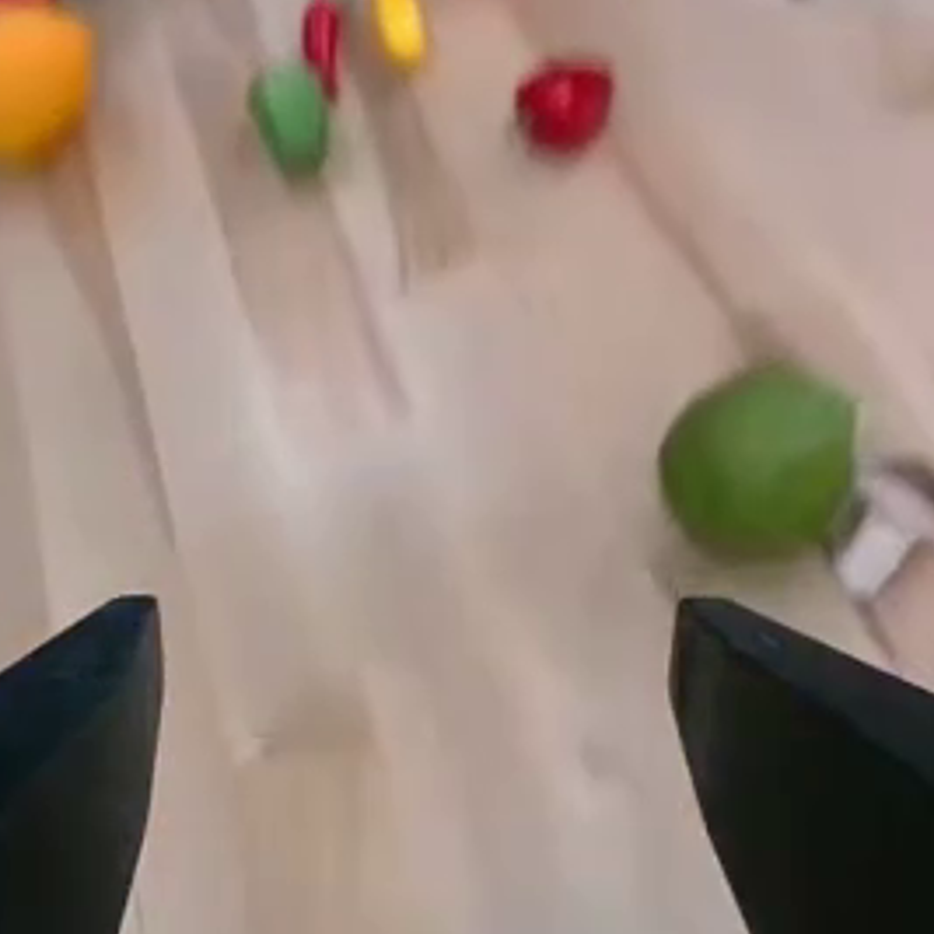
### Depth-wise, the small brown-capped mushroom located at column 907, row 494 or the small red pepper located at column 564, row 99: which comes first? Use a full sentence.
In the comparison between the small brown-capped mushroom located at column 907, row 494 and the small red pepper located at column 564, row 99, the closer to the camera is the small brown-capped mushroom.

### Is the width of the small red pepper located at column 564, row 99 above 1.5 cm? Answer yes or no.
Yes.

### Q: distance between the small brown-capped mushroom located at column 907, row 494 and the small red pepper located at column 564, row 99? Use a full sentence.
Measured in 3D, the distance from the small brown-capped mushroom located at column 907, row 494 to the small red pepper located at column 564, row 99 is 7.2 in.

